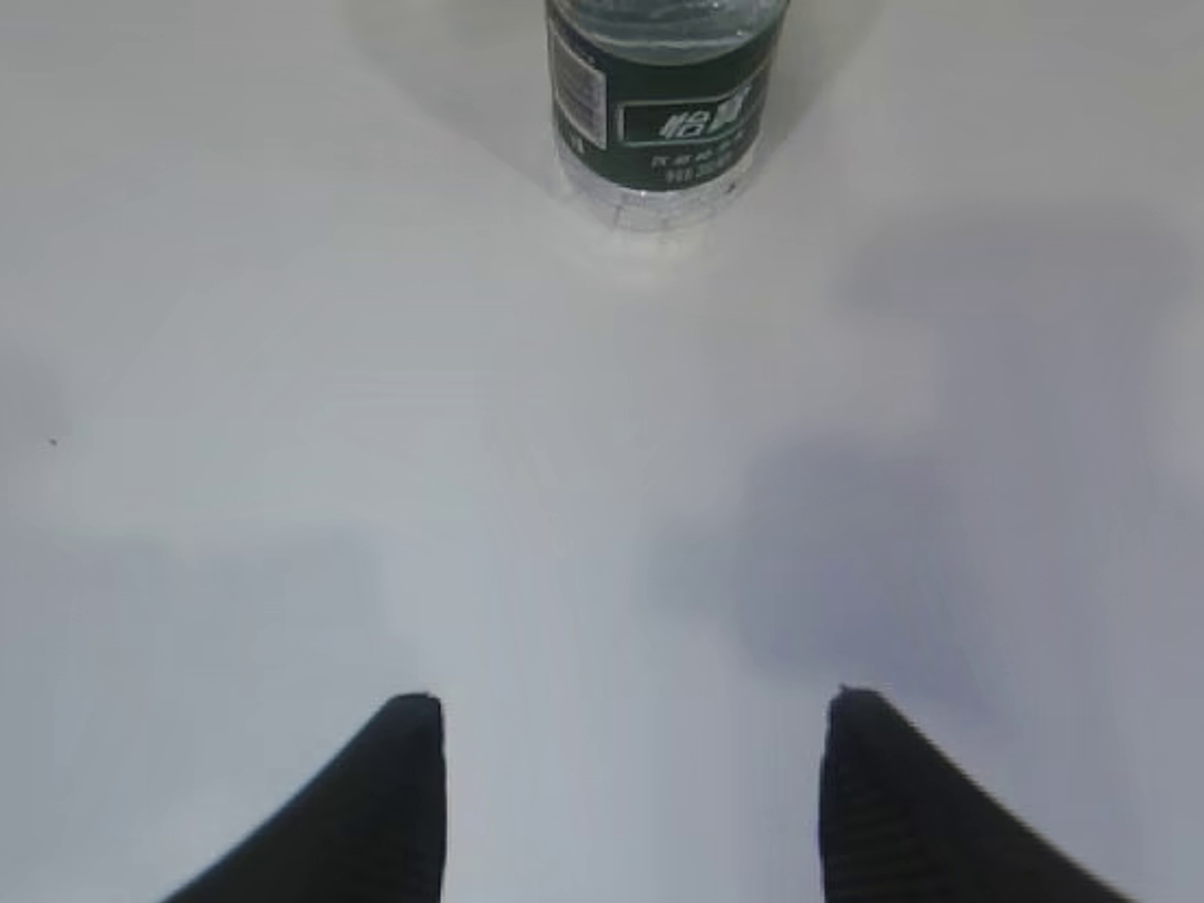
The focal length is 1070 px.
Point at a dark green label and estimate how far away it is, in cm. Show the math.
Pixel: (657, 99)
Edge pixels: (554, 92), (763, 108)
Apparent size = sqrt((763 - 554)^2 + (108 - 92)^2) = 210 px
True size: about 5.5 cm
Depth = focal length * true size / apparent size = 1070 * 5.5 / 210 = 28.0 cm
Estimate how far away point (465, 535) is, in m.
0.30
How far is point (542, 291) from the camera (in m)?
0.32
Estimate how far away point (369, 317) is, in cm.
31.9
